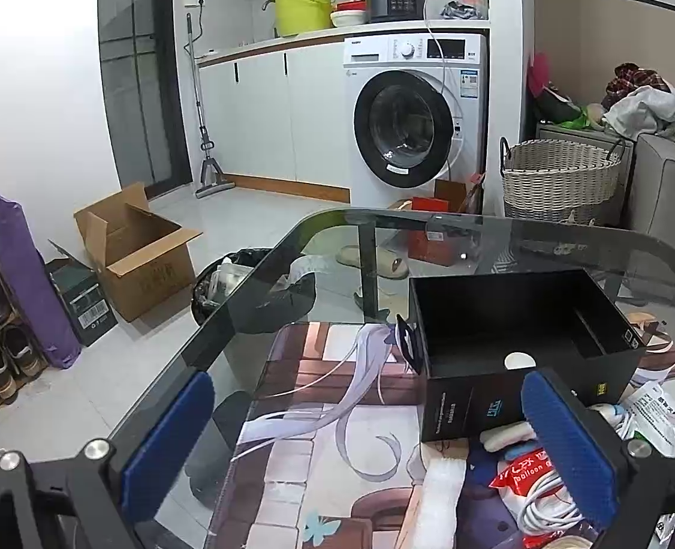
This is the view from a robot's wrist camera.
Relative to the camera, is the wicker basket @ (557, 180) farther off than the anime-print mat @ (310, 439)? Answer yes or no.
Yes.
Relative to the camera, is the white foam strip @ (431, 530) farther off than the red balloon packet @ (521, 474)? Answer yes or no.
No.
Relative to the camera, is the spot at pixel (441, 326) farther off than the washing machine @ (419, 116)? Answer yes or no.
No.
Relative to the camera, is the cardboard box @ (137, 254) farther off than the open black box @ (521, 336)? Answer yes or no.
Yes.
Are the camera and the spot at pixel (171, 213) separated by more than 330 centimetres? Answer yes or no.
No.
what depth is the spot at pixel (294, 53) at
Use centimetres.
About 160.8 centimetres.
